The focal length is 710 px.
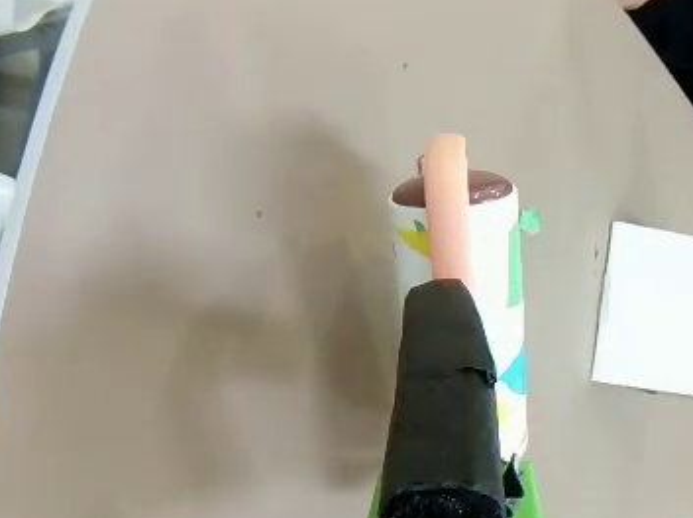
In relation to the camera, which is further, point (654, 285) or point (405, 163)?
point (654, 285)

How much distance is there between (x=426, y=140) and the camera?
292 mm

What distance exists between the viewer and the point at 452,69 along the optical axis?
303 mm

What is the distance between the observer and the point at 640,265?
41.8cm

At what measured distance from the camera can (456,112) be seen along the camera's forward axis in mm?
307

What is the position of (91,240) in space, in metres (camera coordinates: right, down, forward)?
(-0.072, -0.006, 0.192)

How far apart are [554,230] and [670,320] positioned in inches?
4.34

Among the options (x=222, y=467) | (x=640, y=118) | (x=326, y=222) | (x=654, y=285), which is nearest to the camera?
(x=222, y=467)

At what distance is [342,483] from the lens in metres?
0.27

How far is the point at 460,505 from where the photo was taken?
100 mm

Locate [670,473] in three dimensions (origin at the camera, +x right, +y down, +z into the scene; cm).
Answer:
(27.8, 18.2, 54.5)

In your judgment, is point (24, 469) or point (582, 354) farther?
point (582, 354)

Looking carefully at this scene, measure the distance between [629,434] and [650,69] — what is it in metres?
0.27

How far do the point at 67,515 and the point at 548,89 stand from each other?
12.08 inches

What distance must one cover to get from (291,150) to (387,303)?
75 mm

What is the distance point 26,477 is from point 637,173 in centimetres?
41.4

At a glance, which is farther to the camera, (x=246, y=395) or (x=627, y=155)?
(x=627, y=155)

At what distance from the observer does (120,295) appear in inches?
7.84

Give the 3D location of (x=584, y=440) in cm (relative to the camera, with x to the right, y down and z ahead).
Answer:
(14.7, 11.2, 41.2)

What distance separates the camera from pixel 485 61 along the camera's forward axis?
1.052ft

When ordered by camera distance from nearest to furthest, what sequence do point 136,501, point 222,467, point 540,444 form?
point 136,501
point 222,467
point 540,444

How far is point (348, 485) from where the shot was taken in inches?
10.51

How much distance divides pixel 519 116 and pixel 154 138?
0.20 m
